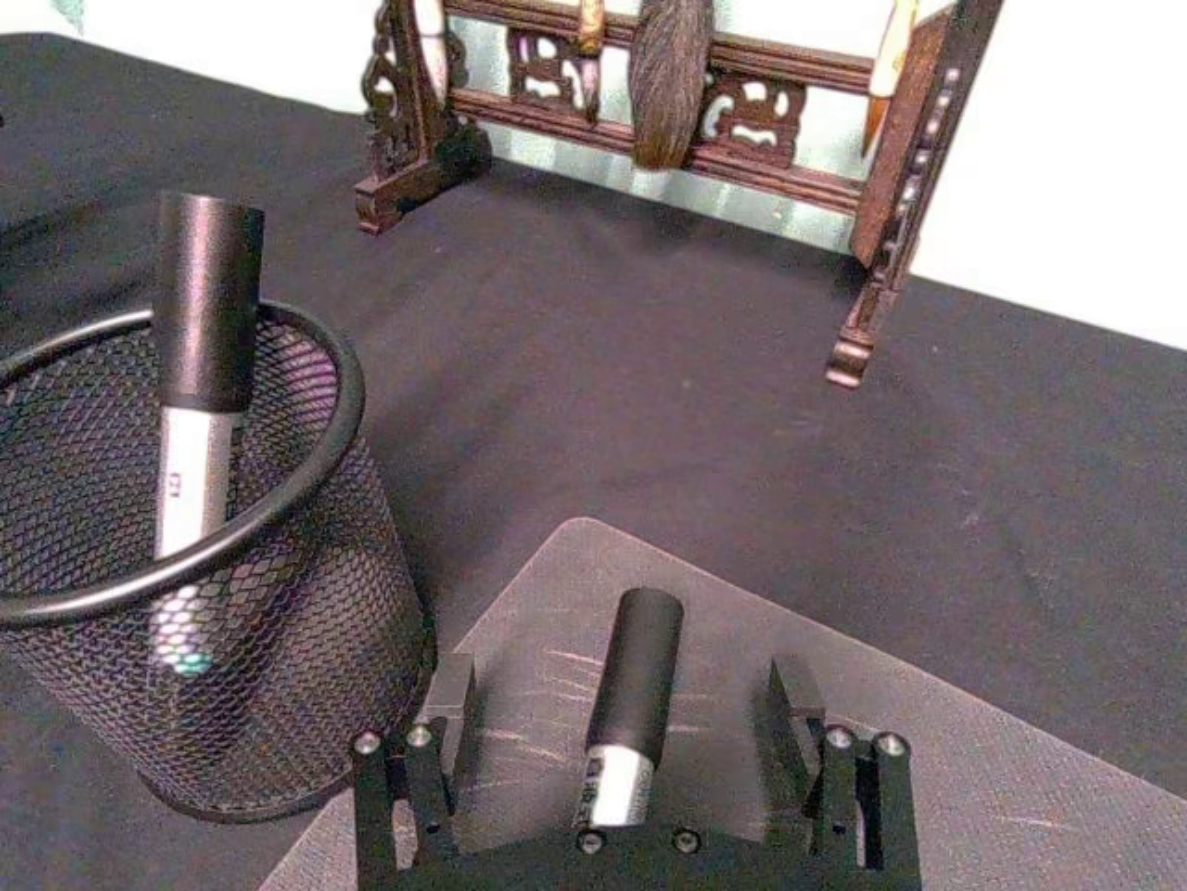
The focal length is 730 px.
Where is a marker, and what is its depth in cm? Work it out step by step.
Pixel: (637, 669)
Edges: (595, 705), (668, 717)
Span in the image = sqrt((668 - 595)^2 + (717 - 705)^2) = 74 px
Actual span: about 1.9 cm
Depth = focal length * actual span / span in the image = 730 * 1.9 / 74 = 18.7 cm
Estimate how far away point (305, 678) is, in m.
0.156
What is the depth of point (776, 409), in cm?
28.7
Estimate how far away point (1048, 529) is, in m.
0.243
